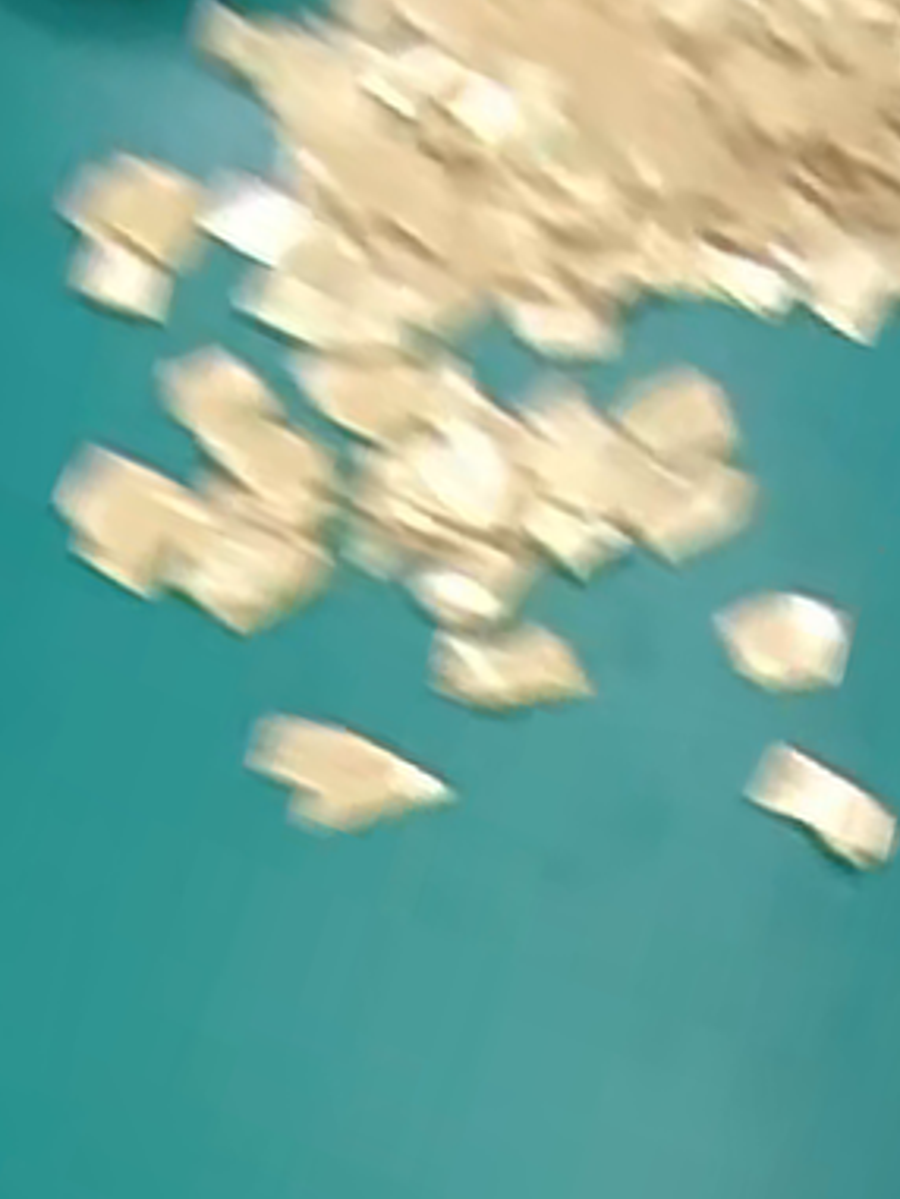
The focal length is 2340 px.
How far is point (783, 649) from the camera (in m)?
0.361
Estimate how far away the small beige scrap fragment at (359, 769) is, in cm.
35.6
